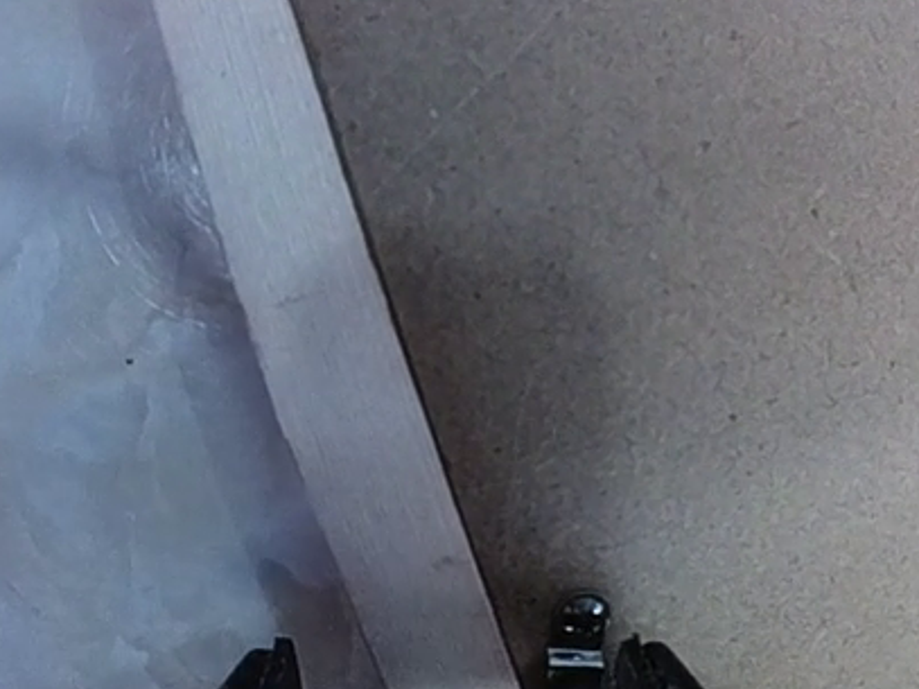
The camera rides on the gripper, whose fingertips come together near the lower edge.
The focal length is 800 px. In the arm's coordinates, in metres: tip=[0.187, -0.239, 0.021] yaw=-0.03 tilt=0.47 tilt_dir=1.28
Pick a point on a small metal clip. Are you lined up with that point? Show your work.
Small metal clip: at (583, 615)
Spot straight below the gripper: (456, 683)
Error right in the image ≈ 0.020 m
Error up in the image ≈ 0.003 m
Image right, in the arm's axes = (cos(yaw), sin(yaw)) = (cos(-0.03), sin(-0.03)) = (1.000, -0.030)
Image up, in the arm's axes = (-sin(yaw), cos(yaw)) = (0.030, 1.000)
Move = error right × image right + error up × image up = 0.020 × (1.000, -0.030) + 0.003 × (0.030, 1.000) = (0.020, 0.002) m
Goal = tip + move = (0.187, -0.239) + (0.020, 0.002) = (0.207, -0.237) m
Distance to move = √(0.020² + 0.002²) = 0.02010 m
Lined up (within 0.02 m)? 0.02010 ≥ 0.02, so no
